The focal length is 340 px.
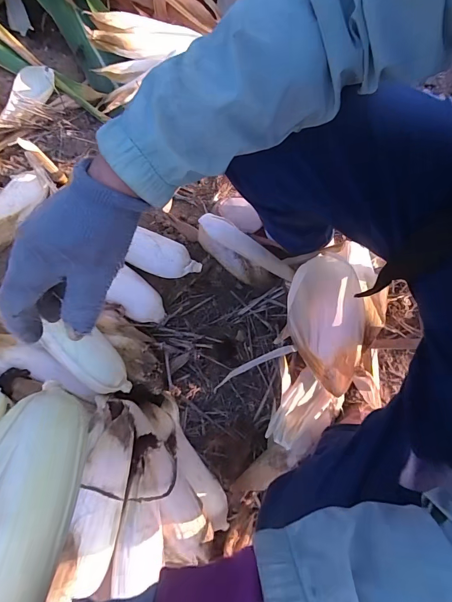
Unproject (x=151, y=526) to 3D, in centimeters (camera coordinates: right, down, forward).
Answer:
(-8.8, 27.0, 47.1)

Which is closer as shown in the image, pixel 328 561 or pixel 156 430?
pixel 328 561

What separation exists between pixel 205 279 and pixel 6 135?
544 mm

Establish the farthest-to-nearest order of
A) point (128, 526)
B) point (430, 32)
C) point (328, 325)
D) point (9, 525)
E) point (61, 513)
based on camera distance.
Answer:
point (328, 325), point (128, 526), point (61, 513), point (9, 525), point (430, 32)

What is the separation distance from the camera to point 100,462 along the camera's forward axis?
1.440 ft

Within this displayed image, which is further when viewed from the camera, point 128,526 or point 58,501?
point 128,526

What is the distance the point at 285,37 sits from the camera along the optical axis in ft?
0.589

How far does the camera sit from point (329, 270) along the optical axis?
1.862 feet

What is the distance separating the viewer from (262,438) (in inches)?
24.12

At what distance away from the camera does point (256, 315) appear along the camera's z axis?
64.1cm

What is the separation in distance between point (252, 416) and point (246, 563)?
1.380ft

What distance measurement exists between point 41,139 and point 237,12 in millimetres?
730

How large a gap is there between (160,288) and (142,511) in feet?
1.102

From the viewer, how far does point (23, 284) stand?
230 millimetres

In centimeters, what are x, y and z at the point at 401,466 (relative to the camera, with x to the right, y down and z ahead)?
(12.6, 11.4, 25.7)

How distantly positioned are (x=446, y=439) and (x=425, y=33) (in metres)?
0.277

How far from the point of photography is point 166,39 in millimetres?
661

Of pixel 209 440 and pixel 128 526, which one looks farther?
pixel 209 440

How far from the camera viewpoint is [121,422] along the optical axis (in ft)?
1.473

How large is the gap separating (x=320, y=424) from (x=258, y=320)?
0.649 ft

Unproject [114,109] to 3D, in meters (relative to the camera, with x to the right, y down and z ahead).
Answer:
(-0.237, -0.415, 0.694)

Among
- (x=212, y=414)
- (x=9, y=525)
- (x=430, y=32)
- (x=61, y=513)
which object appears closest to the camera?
(x=430, y=32)

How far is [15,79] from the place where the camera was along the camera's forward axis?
72.7cm
